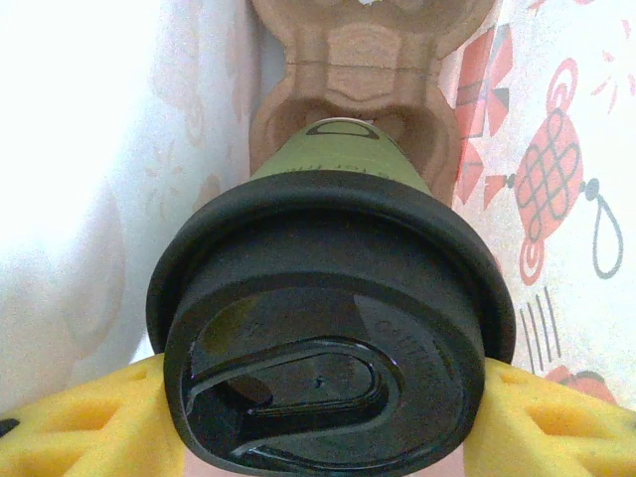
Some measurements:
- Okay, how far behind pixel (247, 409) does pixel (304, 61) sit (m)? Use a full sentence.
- With pixel (247, 409) set to zero depth, pixel (304, 61) sits at 0.094 metres.
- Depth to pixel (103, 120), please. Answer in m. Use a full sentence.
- Pixel (103, 120) lies at roughly 0.083 metres from the camera.
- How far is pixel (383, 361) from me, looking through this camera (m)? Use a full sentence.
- Pixel (383, 361) sits 0.073 metres from the camera.
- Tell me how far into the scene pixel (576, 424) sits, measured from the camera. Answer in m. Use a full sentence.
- Relative to the camera, pixel (576, 424) sits at a depth of 0.068 metres.
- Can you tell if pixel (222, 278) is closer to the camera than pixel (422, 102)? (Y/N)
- Y
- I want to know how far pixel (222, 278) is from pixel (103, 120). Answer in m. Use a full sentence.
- Pixel (103, 120) lies at a distance from pixel (222, 278) of about 0.046 metres.
